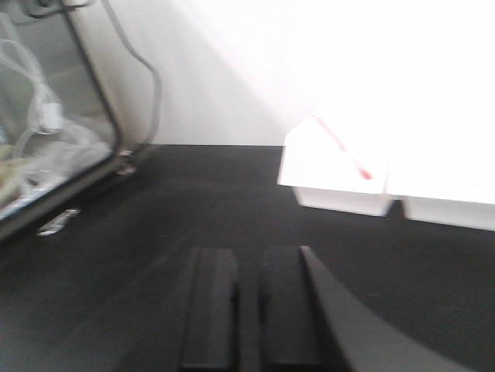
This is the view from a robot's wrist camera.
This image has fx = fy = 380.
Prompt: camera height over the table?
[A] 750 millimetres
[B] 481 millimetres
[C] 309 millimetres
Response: [C] 309 millimetres

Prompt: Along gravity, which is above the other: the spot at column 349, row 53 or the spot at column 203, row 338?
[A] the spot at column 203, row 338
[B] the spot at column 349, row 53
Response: [A] the spot at column 203, row 338

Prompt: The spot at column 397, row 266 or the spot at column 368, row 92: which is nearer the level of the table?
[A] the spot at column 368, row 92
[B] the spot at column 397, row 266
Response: [B] the spot at column 397, row 266

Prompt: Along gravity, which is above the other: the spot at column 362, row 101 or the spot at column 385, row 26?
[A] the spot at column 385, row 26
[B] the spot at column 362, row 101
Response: [A] the spot at column 385, row 26

